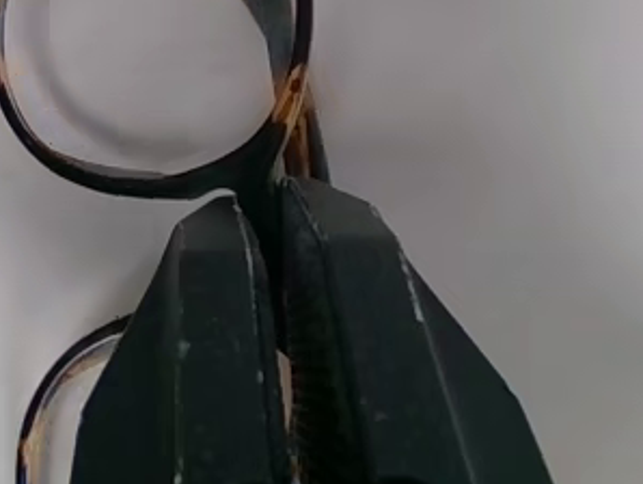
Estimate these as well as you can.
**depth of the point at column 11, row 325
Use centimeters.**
That's 11.9 cm.

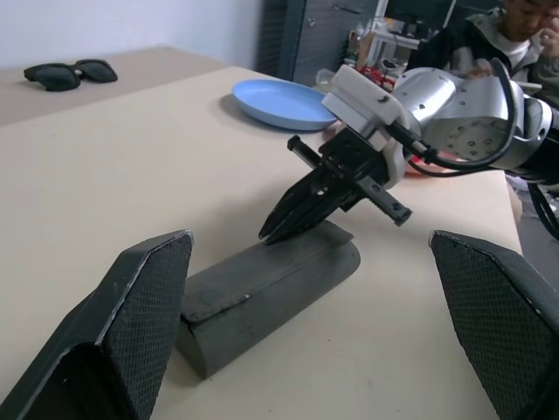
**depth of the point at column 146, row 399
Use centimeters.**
That's 6.9 cm.

